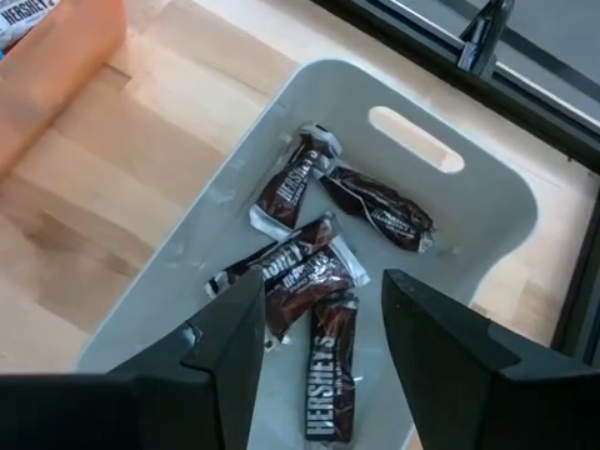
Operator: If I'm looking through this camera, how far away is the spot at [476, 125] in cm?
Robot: Around 29.7cm.
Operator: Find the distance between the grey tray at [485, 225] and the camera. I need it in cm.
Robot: Looks like 22.2cm.
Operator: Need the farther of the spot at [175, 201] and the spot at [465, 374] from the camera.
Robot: I'd go with the spot at [175, 201].
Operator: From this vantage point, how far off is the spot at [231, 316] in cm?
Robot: About 7.6cm from the camera.
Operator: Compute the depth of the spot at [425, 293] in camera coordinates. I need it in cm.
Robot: 9.1cm.
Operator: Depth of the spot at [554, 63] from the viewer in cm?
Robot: 144.7cm from the camera.
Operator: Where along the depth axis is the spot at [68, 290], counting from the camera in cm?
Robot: Its depth is about 22.5cm.
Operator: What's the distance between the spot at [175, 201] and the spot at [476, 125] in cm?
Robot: My estimate is 21.9cm.
